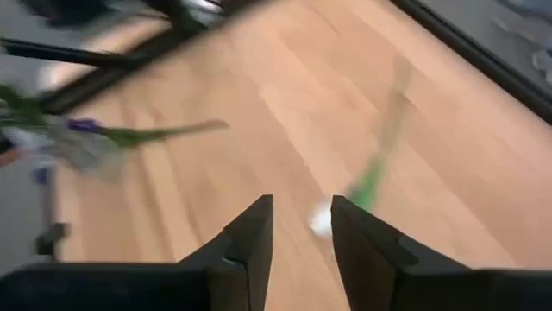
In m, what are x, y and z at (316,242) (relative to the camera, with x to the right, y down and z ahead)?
(0.053, 0.113, 0.367)

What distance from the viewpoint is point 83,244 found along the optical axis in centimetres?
44.7

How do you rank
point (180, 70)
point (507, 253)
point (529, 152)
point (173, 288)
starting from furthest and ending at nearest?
point (180, 70)
point (529, 152)
point (507, 253)
point (173, 288)

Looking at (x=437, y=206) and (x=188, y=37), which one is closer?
(x=437, y=206)

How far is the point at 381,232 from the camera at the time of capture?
0.243 feet

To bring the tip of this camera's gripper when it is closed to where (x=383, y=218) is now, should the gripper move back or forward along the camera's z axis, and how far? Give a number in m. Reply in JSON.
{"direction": "forward", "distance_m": 0.251}

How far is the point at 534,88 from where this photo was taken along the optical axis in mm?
374

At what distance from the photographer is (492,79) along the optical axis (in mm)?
405

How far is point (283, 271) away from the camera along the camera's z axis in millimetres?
362

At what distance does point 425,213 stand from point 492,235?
0.073m

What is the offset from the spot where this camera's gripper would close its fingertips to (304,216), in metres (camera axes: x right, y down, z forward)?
(0.027, 0.064, 0.276)

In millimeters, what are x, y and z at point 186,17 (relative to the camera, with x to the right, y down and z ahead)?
(-185, -284, 571)

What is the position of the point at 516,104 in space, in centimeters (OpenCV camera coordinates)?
(33.2, -7.1, 38.3)

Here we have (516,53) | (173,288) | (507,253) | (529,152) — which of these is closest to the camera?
(173,288)

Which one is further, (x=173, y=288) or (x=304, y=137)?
(x=304, y=137)

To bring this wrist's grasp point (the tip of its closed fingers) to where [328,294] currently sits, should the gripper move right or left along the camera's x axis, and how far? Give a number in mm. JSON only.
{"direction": "right", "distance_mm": 52}

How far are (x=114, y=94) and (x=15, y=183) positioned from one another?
25.0cm

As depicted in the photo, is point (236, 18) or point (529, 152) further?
point (236, 18)

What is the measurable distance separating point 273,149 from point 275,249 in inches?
5.88

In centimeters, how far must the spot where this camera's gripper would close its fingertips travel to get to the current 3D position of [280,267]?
28.6

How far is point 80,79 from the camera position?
0.598 metres

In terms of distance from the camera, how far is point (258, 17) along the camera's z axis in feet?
1.893

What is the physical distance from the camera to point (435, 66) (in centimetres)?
43.7

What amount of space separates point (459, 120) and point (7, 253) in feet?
2.470

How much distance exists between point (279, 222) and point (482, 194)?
0.261 m

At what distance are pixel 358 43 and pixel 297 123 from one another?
187 millimetres

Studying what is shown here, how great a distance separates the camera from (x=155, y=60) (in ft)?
1.937
